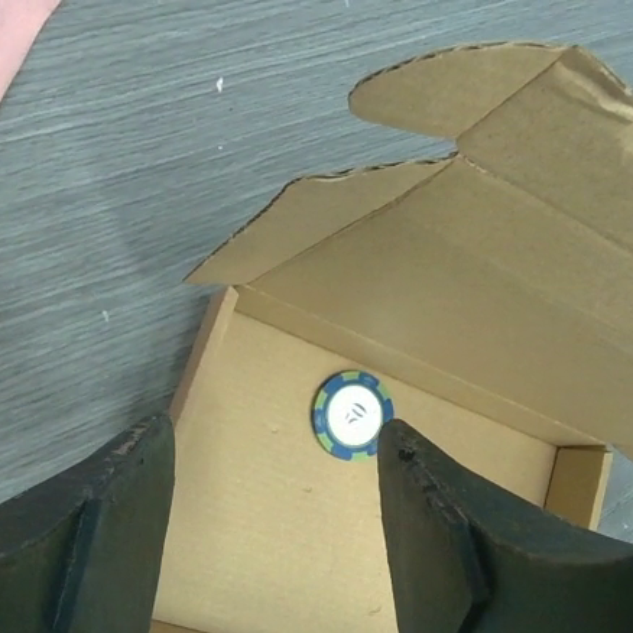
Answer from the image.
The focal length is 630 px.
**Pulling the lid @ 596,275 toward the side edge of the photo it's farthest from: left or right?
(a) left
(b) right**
(a) left

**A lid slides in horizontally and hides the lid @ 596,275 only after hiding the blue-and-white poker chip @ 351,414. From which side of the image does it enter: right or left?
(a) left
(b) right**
(a) left

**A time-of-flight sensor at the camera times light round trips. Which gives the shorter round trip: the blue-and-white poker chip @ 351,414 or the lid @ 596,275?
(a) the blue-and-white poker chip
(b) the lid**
(b) the lid

